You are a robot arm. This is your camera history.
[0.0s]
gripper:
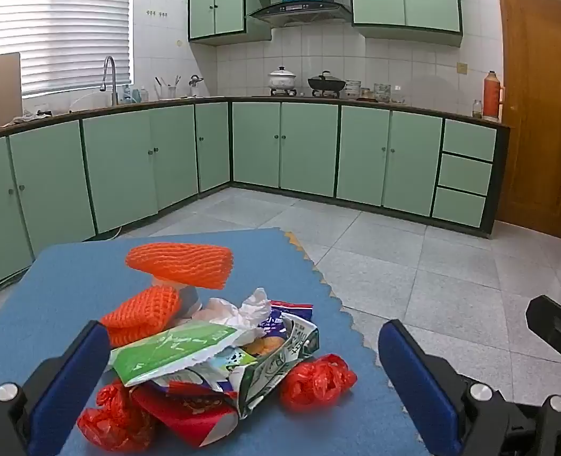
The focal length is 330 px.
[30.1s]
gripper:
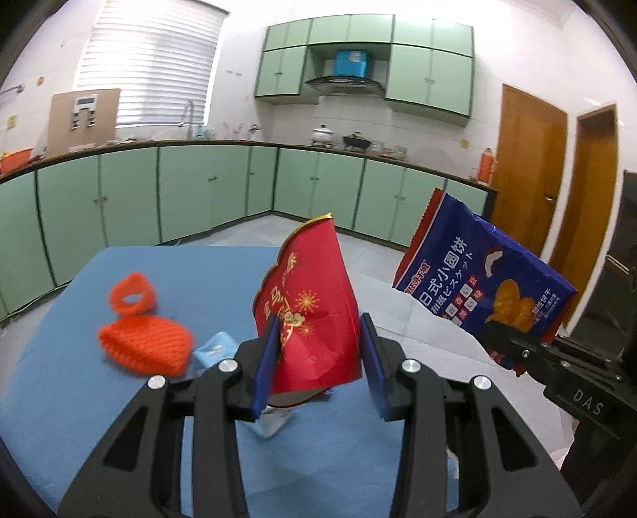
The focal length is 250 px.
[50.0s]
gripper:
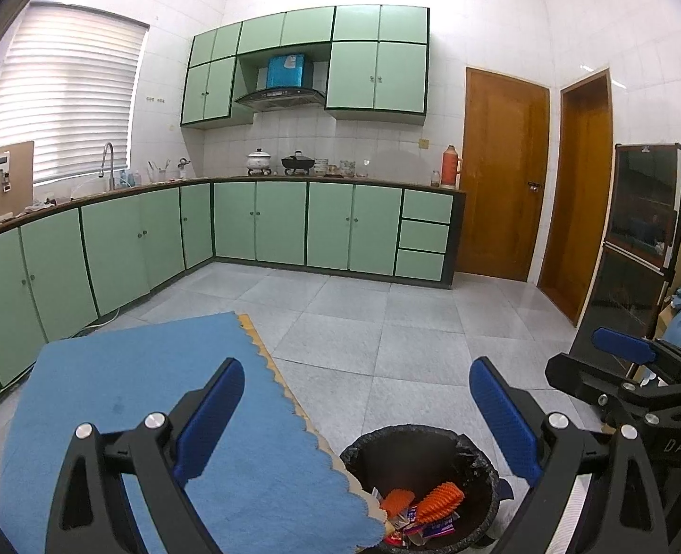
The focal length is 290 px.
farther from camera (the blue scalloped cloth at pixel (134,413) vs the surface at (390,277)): The surface at (390,277)
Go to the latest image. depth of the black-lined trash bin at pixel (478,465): 1.5 feet
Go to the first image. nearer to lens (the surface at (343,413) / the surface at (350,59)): The surface at (343,413)
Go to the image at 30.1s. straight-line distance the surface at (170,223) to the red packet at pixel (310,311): 5.8 feet
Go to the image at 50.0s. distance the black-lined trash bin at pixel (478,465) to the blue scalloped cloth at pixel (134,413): 2.1 feet
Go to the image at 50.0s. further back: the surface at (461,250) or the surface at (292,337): The surface at (461,250)
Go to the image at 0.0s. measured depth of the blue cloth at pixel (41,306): 1.3 feet
